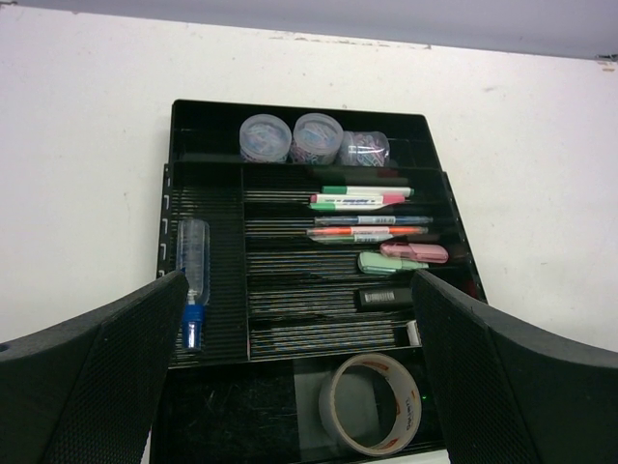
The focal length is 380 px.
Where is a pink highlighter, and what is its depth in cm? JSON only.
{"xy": [415, 251], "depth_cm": 43.5}
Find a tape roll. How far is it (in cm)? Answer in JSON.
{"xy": [396, 374], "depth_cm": 35.9}
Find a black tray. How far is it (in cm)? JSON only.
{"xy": [284, 323], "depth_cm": 38.7}
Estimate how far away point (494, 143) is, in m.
0.58
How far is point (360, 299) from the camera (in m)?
0.41
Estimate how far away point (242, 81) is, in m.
0.54
